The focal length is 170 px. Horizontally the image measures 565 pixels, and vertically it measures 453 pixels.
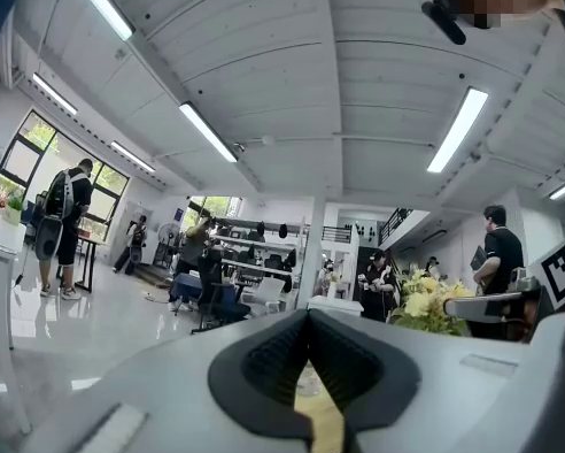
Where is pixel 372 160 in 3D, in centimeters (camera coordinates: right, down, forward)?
(146.4, -110.8, 251.4)

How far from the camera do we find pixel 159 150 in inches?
135.37

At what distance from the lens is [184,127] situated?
8.758ft

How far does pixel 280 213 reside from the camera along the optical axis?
5.55 m

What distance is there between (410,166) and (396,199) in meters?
1.00

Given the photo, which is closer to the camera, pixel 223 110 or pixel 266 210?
pixel 223 110

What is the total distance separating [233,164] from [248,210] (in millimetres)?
2630

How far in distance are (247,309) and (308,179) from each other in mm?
2738

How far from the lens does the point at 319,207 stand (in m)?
3.60

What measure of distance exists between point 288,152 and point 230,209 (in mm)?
3478

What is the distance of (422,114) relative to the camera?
144.7cm

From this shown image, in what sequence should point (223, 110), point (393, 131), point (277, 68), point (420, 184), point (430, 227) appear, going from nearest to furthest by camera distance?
point (277, 68), point (393, 131), point (223, 110), point (420, 184), point (430, 227)

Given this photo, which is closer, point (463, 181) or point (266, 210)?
point (463, 181)

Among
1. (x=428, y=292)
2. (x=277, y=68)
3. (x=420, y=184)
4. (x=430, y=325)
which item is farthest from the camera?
(x=420, y=184)

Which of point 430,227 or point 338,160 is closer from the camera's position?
point 338,160

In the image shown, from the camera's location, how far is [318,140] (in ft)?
8.04

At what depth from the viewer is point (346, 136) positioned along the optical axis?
194.2 centimetres

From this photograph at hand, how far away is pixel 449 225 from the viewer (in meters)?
3.59

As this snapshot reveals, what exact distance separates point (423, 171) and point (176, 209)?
6558 mm

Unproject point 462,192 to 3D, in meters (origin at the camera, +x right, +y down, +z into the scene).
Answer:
(3.495, -0.687, 2.316)

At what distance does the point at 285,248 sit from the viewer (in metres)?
3.07

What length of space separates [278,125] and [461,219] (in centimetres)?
495.7

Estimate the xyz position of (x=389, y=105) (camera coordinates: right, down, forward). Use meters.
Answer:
(1.201, -1.431, 1.531)
